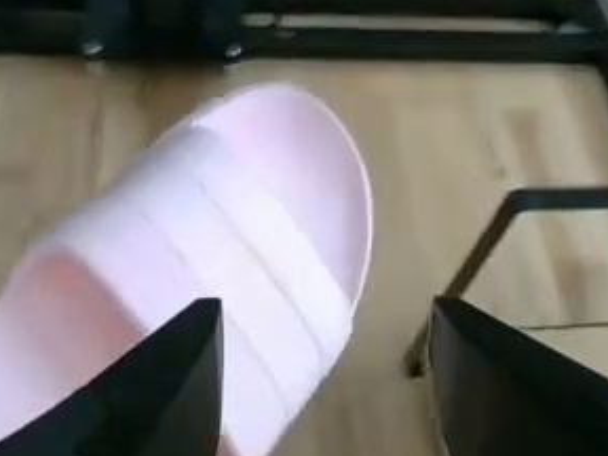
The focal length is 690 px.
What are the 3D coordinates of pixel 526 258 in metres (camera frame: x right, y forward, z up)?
(0.152, 0.479, -0.021)

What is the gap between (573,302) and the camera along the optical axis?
464 millimetres

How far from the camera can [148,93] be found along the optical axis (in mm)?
517

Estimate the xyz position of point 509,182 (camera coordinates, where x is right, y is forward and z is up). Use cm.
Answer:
(15.1, 51.3, 3.4)

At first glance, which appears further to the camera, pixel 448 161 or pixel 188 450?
pixel 448 161

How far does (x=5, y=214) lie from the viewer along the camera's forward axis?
44.9cm

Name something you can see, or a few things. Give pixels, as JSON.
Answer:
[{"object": "lifted slide", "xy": [195, 292]}]

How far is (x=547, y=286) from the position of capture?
1.537ft

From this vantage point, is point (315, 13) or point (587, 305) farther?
point (315, 13)

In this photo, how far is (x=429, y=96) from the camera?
0.550 m

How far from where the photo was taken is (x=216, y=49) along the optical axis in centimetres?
52.1

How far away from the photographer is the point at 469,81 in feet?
1.850

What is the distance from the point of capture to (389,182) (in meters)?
0.500

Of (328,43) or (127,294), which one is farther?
(328,43)

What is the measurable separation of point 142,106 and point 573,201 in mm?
336

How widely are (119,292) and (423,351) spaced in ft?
0.954

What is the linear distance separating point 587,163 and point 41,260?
462 millimetres

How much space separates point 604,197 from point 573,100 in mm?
315
